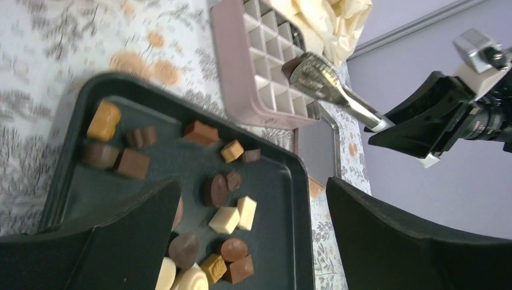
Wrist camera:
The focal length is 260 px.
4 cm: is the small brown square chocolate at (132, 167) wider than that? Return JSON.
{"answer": false}
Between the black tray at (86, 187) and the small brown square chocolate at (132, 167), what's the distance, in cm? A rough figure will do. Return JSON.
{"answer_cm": 4}
